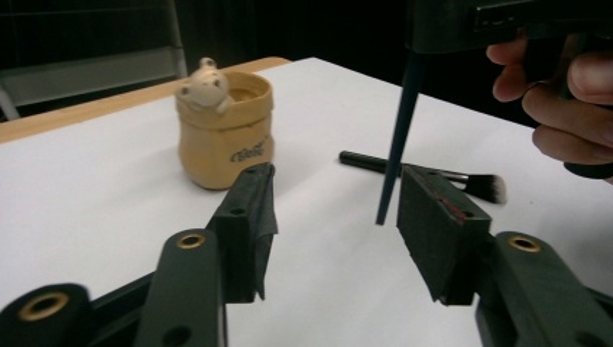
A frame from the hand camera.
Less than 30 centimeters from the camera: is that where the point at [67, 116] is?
no
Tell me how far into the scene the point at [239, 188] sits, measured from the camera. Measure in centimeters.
8.4 centimeters
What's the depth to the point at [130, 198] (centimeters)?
25.5 centimeters
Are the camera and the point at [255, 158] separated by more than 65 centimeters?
no
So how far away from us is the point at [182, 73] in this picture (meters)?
1.688 meters
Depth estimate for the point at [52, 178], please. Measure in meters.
0.269 meters
